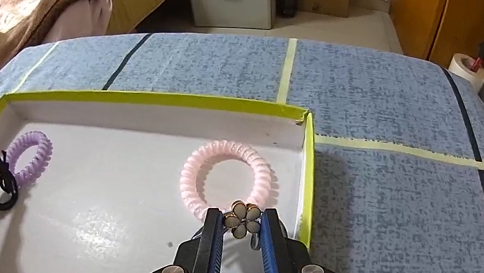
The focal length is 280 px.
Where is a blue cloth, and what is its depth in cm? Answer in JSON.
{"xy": [393, 216], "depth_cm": 13.7}
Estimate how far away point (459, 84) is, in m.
0.20
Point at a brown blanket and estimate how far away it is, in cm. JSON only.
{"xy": [17, 19], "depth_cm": 67.9}
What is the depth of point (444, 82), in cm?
20.2
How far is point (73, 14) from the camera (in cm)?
61.3
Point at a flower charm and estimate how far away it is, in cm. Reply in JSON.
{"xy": [242, 221], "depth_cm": 12.7}
